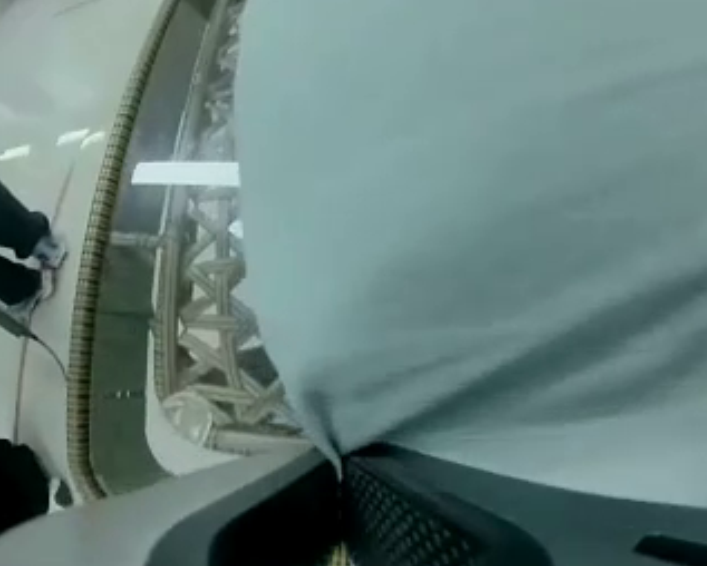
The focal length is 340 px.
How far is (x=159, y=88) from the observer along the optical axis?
0.20 m

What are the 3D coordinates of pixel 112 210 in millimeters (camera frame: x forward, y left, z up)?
(182, 152, 46)

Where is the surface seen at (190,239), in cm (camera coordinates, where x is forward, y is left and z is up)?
(18.3, 9.5, 2.5)

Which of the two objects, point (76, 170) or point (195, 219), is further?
point (76, 170)

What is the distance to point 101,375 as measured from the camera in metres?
0.16

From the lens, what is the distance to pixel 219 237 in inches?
7.16

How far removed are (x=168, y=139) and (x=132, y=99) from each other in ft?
0.16

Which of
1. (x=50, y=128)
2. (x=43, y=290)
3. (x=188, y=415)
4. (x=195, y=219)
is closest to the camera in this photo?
(x=188, y=415)

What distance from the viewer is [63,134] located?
1.06 m

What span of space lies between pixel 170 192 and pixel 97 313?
8.6 centimetres

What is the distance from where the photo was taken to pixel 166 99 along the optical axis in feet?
0.67

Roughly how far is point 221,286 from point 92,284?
0.08 meters

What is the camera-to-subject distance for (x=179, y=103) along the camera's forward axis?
0.20 m

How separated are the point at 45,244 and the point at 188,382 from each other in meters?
1.19

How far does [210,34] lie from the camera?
8.62 inches

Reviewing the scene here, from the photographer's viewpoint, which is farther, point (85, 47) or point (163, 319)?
point (85, 47)

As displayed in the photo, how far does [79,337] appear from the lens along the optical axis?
16.0 centimetres

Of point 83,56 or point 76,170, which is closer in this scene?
point 76,170

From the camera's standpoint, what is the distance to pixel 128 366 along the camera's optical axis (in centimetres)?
17.2

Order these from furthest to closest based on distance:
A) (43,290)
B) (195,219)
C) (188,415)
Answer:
(43,290)
(195,219)
(188,415)

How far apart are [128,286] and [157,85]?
0.15 metres

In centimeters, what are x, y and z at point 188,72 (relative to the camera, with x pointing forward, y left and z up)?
(21.0, 12.2, 15.8)

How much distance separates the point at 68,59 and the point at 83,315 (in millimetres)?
2006
